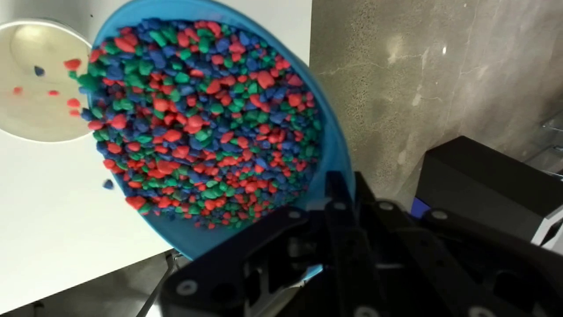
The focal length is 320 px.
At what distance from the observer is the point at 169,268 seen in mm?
1480

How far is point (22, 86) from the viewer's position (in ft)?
0.907

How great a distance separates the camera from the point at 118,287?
58.36 inches

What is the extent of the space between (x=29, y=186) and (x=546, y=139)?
431.4 cm

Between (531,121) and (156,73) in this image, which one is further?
(531,121)

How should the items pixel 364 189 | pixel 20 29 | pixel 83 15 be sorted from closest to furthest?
pixel 364 189
pixel 20 29
pixel 83 15

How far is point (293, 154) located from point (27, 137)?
0.648ft

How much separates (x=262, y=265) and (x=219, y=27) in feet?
0.389

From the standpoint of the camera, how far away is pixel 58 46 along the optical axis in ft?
0.990

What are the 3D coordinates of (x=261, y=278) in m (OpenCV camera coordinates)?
(-0.007, 0.038, 0.103)

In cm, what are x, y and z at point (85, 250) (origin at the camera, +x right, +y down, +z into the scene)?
(-26.4, 12.1, 43.0)

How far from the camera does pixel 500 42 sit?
209.5cm

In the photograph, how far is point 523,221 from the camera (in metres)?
1.855

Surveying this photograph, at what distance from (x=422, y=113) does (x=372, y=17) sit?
2.682ft

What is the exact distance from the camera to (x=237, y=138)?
0.190 metres

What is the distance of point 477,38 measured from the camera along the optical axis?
1.943m

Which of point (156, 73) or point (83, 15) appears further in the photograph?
point (83, 15)
